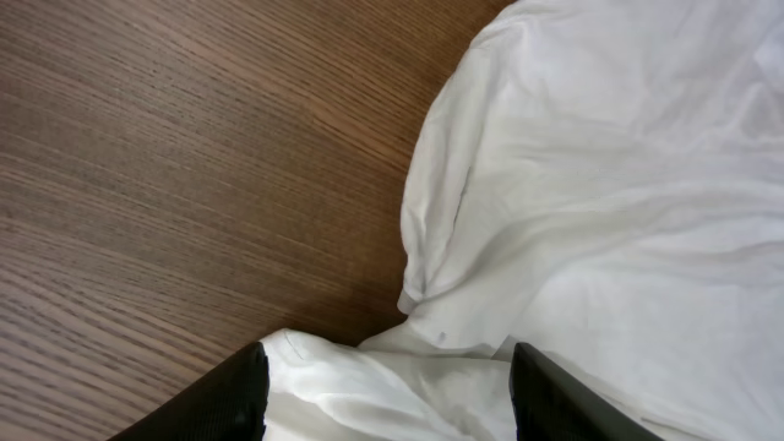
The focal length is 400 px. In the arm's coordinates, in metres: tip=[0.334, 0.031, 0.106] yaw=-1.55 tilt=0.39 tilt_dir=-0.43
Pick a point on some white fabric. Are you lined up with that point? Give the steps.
White fabric: pixel (594, 197)
Going straight down, the gripper lands at: (351, 261)
Offset right in the image ≈ 0.143 m
Offset up in the image ≈ 0.034 m
Image right, in the arm's axes = (cos(yaw), sin(yaw)) = (cos(-1.55), sin(-1.55)) = (0.021, -1.000)
Image up, in the arm's axes = (-sin(yaw), cos(yaw)) = (1.000, 0.021)
Move = offset right * image right + offset up * image up = 0.143 * (0.021, -1.000) + 0.034 * (1.000, 0.021) = (0.037, -0.142) m
New position = tip + move = (0.334, 0.031) + (0.037, -0.142) = (0.371, -0.111) m
Length of the move = sqrt(0.037^2 + (-0.142)^2) = 0.147 m
Lined up (within 0.02 m)? 0.147 >= 0.02, so no
